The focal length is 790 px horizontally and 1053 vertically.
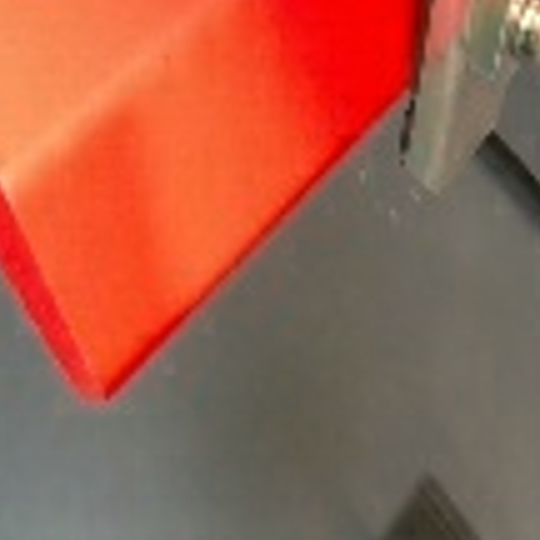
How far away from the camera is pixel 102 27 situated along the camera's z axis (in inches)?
3.96

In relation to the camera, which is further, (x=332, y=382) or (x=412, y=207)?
(x=412, y=207)

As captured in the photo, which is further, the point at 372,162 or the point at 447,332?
the point at 372,162

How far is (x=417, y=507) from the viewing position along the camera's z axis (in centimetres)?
27.6

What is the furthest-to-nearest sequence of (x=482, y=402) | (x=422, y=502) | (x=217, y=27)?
(x=482, y=402)
(x=422, y=502)
(x=217, y=27)

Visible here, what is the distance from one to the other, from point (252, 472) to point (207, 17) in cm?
22.5

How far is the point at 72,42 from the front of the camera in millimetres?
100

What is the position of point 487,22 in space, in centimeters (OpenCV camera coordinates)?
(3.1, -2.6, 10.9)

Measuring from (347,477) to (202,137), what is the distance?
0.722 ft

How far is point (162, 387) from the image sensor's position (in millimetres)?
321

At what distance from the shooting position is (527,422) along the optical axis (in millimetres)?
320

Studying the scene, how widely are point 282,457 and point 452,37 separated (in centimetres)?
21.5

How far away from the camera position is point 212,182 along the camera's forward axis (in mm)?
112

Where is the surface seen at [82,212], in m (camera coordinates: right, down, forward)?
(-0.024, -0.006, 0.099)

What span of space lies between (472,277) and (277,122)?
24.2 cm

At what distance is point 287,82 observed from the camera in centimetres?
11.5

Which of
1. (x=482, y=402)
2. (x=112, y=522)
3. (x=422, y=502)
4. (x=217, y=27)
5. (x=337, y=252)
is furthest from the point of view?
(x=337, y=252)

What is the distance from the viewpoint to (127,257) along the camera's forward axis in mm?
107

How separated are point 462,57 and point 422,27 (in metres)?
0.015

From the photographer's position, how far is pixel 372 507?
0.307 metres

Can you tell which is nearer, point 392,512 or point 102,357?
point 102,357

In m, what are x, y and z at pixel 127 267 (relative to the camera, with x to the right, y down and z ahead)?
(-0.019, 0.000, 0.107)

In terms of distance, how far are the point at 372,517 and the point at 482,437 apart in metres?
0.052
